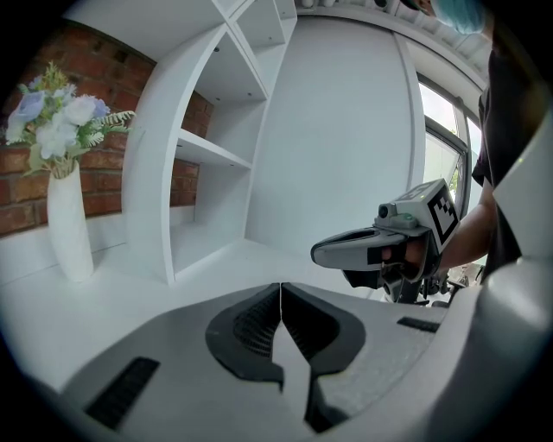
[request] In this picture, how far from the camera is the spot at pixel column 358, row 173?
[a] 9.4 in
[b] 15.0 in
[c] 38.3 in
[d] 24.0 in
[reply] [d]
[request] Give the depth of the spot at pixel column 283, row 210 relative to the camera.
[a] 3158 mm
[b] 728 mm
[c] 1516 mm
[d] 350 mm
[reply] [b]
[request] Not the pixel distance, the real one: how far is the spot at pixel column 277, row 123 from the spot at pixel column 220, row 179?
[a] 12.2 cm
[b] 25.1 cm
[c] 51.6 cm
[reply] [c]
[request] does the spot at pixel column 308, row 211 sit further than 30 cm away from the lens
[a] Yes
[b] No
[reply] [a]
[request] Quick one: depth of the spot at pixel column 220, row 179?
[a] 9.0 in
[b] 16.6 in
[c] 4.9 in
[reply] [b]
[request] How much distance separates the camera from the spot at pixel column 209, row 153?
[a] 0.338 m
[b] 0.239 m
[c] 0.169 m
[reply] [b]
